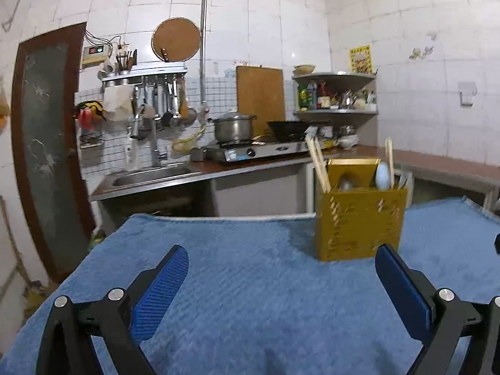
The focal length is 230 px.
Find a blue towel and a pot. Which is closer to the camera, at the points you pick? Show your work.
Blue towel: at (269, 335), depth ≈ 22.1 cm
Pot: at (234, 127), depth ≈ 125.0 cm
Compare the depths: 22.1 < 125.0
Answer: blue towel
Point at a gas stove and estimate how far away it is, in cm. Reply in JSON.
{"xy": [256, 150], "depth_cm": 123.0}
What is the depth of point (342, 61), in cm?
194.0
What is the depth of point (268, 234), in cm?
46.8
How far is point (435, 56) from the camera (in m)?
1.203
